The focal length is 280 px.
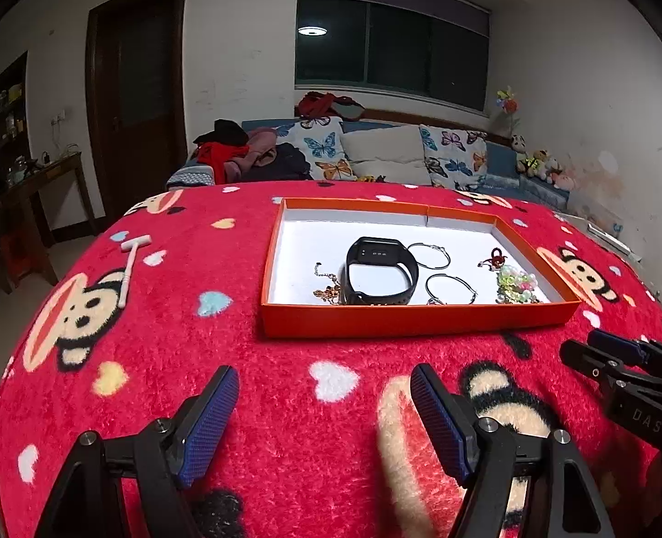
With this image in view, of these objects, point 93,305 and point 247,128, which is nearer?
point 93,305

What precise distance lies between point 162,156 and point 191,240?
6.850 feet

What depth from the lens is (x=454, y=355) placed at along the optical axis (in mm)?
183

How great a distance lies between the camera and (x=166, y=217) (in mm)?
371

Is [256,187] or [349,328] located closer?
[349,328]

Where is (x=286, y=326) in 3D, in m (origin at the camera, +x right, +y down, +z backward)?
(-0.030, 0.037, -0.182)

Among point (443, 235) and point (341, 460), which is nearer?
point (341, 460)

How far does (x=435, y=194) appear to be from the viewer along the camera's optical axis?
494mm

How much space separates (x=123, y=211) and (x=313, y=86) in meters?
1.989

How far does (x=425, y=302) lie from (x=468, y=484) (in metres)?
0.187

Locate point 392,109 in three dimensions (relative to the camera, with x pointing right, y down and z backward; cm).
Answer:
(57.5, -149.0, -227.2)

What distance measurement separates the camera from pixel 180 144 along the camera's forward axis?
5.598 ft

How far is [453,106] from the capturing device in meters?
2.342

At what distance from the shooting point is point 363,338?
195mm

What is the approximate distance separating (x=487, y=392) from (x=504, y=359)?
1.55 inches

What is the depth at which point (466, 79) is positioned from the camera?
2281mm

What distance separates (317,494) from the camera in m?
0.104
